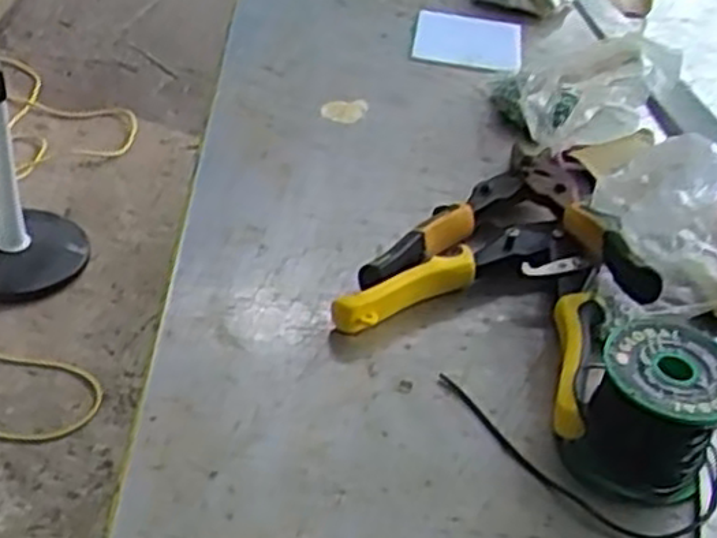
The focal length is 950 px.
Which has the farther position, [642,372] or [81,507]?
[81,507]

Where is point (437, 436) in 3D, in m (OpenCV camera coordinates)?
(0.043, 0.090, 0.513)

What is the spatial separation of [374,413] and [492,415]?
66 mm

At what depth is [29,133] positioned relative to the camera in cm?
212.4

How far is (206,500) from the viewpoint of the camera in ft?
1.539

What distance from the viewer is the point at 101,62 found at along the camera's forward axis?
8.152ft

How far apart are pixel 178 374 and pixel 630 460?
0.821ft

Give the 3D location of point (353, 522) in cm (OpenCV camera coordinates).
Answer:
(-0.3, 12.5, 46.6)

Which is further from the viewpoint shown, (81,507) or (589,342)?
(81,507)

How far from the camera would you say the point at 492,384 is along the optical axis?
1.819 feet

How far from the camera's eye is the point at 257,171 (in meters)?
0.704

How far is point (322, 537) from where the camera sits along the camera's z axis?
0.458 meters

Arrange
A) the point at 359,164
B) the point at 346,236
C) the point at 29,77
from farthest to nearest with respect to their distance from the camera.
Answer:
the point at 29,77, the point at 359,164, the point at 346,236

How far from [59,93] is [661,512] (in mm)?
2077

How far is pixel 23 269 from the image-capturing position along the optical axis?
178.9 cm

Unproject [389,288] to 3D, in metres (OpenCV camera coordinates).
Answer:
(0.019, 0.012, 0.579)

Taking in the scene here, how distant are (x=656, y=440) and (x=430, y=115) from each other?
39.5 cm

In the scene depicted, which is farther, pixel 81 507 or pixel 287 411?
pixel 81 507

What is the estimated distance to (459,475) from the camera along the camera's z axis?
494 millimetres

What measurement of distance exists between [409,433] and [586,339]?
0.424ft

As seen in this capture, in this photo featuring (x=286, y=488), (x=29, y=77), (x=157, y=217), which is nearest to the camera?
(x=286, y=488)

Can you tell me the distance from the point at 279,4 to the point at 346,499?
0.654 meters

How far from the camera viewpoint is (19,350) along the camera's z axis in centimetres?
159.4
